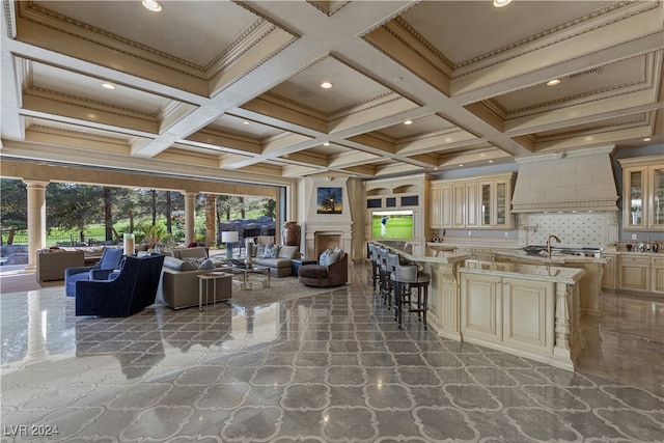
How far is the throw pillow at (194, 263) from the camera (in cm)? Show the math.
Edge pixels: (184, 259), (206, 258)
True size: about 39.7 cm
Apparent size = sqrt((206 - 184)^2 + (259 - 258)^2) = 22 px
Focal length: about 310 px
Depth = focal length * true size / apparent size = 310 * 39.7 / 22 = 559.4 cm
